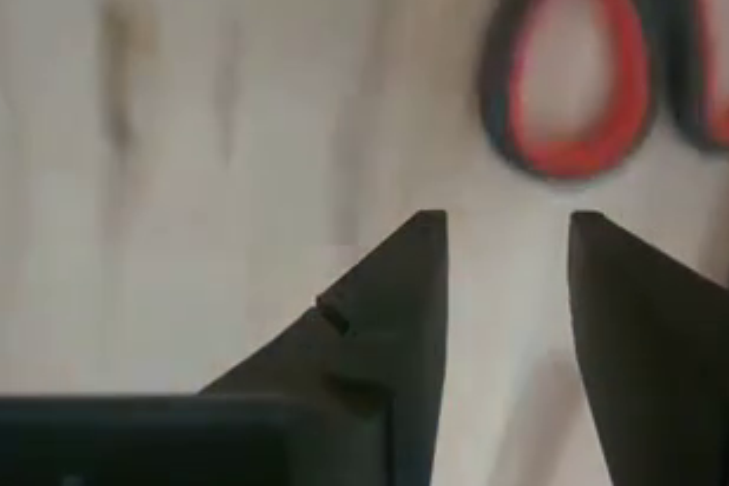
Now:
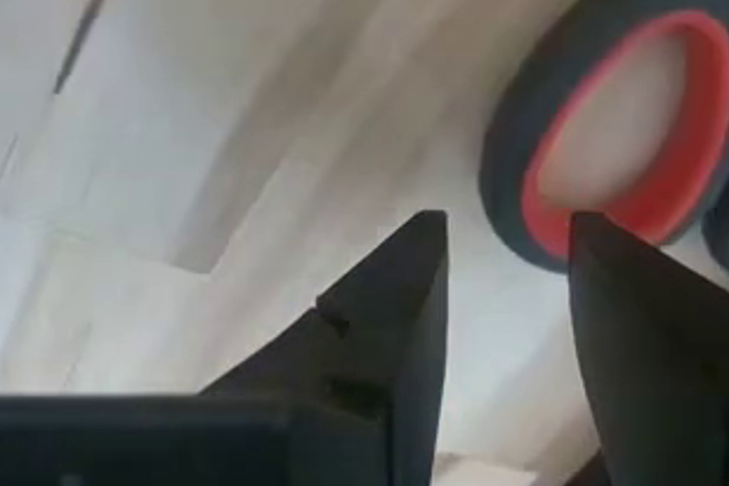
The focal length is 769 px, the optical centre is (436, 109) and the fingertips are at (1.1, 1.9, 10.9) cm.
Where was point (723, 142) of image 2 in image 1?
[646, 54]
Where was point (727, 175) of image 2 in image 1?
[666, 74]
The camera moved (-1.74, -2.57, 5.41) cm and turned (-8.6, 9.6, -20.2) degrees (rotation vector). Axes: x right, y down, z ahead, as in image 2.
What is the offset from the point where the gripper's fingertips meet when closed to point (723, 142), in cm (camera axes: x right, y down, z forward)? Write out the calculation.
In image 1: (646, 54)
Lens distortion: small
With the camera's turn undone = (646, 54) rotated by (8.6, -9.6, 20.2) degrees = (543, -5)
Shift in x = 543 - 723 = -180 px
Pixels from centre = 543 - 436 = 107 px
Depth = (focal length * move right - pixels from centre * move ahead) / shift = (769 * (-1.74) - 107 * 5.41) / (-180) = (-1338.06 - 578.87) / (-180) = -1916.93 / (-180) = 10.6 cm
Right of the camera = (x - centre x) * depth / focal length = (723 - 436) * 10.6 / 769 = 4.0 cm
Down from the camera = (y - centre y) * depth / focal length = (142 - 109) * 10.6 / 769 = 0.5 cm
From the fingertips = (right, down, depth) - fingertips = (4.0, 0.5, 10.6) - (1.1, 1.9, 10.9) = (2.9, -1.4, -0.3) cm
If I closed now, would that point be between the fingertips? maybe
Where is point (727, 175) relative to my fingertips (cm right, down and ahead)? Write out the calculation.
In image 1: (666, 74)
Lens distortion: small
With the camera's turn undone = (666, 74) rotated by (8.6, -9.6, 20.2) degrees = (553, 20)
Shift in x = 553 - 727 = -174 px
Pixels from centre = 553 - 436 = 117 px
Depth = (focal length * move right - pixels from centre * move ahead) / shift = (769 * (-1.74) - 117 * 5.41) / (-174) = (-1338.06 - 632.97) / (-174) = -1971.03 / (-174) = 11.3 cm
Right of the camera = (x - centre x) * depth / focal length = (727 - 436) * 11.3 / 769 = 4.3 cm
Down from the camera = (y - centre y) * depth / focal length = (175 - 109) * 11.3 / 769 = 1.0 cm
From the fingertips = (right, down, depth) - fingertips = (4.3, 1.0, 11.3) - (1.1, 1.9, 10.9) = (3.2, -0.9, 0.4) cm
If I closed now, would that point be between the fingertips? maybe
